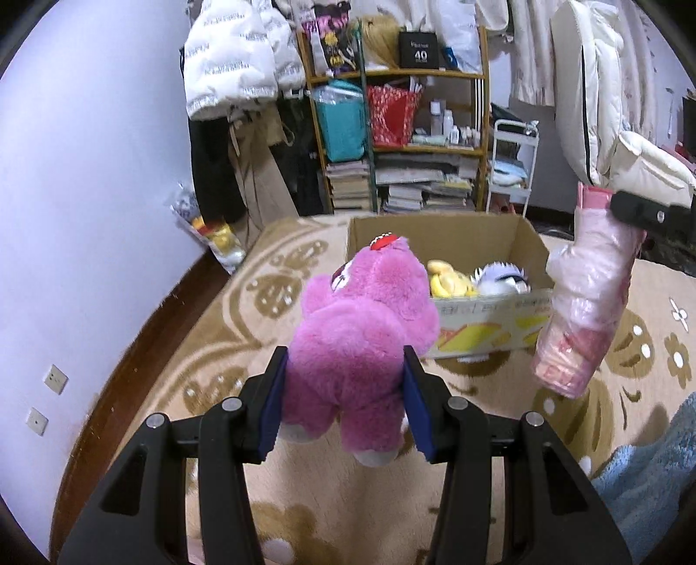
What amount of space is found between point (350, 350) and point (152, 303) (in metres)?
1.19

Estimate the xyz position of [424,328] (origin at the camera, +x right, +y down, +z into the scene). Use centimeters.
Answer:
(4.1, 2.3, 13.3)

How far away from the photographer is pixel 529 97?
0.72 metres

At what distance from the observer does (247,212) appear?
1.07m

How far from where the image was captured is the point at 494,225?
0.32 metres

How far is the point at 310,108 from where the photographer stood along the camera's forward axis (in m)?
0.89

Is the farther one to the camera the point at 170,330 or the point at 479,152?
the point at 170,330

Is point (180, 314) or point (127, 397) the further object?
point (180, 314)

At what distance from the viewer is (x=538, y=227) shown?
113.7cm

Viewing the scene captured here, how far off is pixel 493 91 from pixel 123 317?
6.231 ft

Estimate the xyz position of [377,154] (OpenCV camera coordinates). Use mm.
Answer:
(142, -545, 1038)

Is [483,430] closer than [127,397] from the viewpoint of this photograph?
Yes

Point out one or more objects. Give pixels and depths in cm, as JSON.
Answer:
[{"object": "magenta plush bear", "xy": [361, 330], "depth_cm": 10.6}, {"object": "open cardboard box", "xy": [487, 317], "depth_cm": 23.8}, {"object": "beige rug", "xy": [244, 330], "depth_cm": 38.3}]

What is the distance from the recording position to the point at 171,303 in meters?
1.04

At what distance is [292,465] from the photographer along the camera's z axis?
8.94 inches

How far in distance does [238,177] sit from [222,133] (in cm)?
20.5

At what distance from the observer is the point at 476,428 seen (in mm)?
62

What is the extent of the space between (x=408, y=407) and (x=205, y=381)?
32.6cm
